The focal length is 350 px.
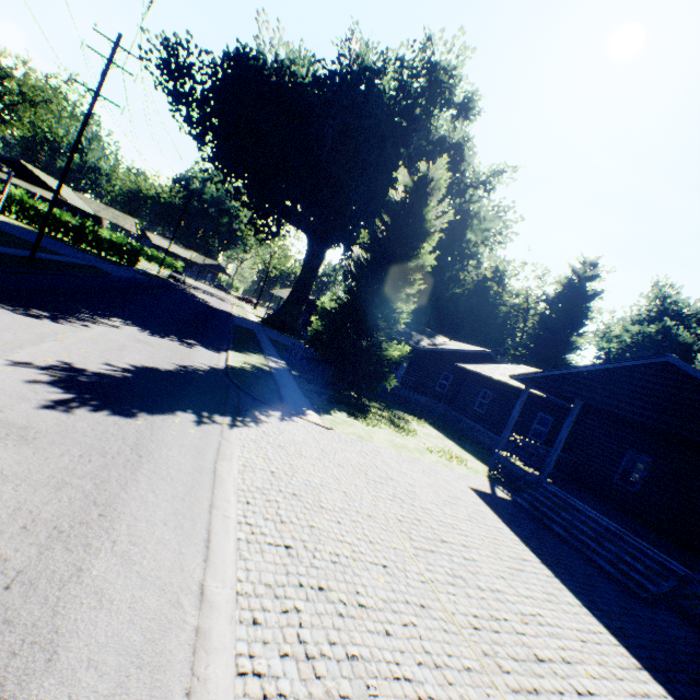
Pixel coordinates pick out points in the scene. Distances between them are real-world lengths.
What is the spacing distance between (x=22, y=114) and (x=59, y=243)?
5766 centimetres

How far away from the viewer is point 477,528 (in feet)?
29.1

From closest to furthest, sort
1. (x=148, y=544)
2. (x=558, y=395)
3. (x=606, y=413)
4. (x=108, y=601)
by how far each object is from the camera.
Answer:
(x=108, y=601) → (x=148, y=544) → (x=606, y=413) → (x=558, y=395)

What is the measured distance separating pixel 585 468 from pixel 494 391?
7.77 metres

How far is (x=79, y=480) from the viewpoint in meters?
4.56

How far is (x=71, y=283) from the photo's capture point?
55.9 ft

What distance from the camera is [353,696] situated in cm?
333

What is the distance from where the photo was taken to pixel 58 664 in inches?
104

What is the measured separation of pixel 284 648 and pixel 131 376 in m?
7.48

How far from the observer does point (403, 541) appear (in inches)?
261

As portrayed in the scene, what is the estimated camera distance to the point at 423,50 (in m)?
39.0

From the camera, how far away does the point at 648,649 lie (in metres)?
6.69

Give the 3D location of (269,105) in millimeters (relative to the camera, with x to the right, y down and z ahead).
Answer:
(-7817, -23769, 34031)

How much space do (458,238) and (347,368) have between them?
32.0 m

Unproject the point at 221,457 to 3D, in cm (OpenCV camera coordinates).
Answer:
(-247, 207, 673)

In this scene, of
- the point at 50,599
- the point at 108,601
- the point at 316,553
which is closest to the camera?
the point at 50,599

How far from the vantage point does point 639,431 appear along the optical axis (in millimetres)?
15688

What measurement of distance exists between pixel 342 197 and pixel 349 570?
37.7 metres

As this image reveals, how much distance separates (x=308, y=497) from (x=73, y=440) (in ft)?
12.9

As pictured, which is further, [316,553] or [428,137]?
[428,137]

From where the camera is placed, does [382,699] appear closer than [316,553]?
Yes

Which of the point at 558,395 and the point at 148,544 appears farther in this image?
the point at 558,395

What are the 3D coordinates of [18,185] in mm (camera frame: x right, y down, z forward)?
(-40901, -20282, 43125)
